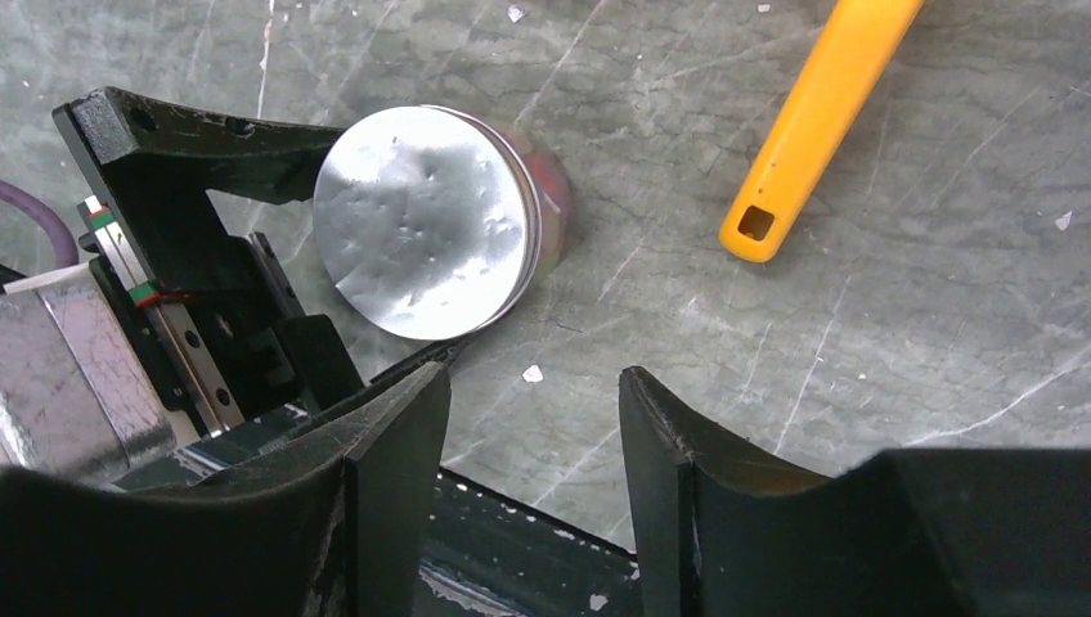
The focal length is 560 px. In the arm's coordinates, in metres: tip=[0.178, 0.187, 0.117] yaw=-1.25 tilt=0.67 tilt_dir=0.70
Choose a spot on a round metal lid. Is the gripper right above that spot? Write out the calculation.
Round metal lid: pixel (422, 230)
Spot straight below the gripper: (613, 288)
Gap right in the image ≈ -0.053 m
Gap up in the image ≈ 0.033 m
Image right, in the arm's axes = (cos(yaw), sin(yaw)) = (cos(-1.25), sin(-1.25)) = (0.315, -0.949)
Image up, in the arm's axes = (-sin(yaw), cos(yaw)) = (0.949, 0.315)
Move = gap right × image right + gap up × image up = -0.053 × (0.315, -0.949) + 0.033 × (0.949, 0.315) = (0.015, 0.061) m
New position = tip + move = (0.178, 0.187) + (0.015, 0.061) = (0.193, 0.248) m
Length of the move = √(0.015² + 0.061²) = 0.063 m
Lined up (within 0.02 m)? 0.063 ≥ 0.02, so no
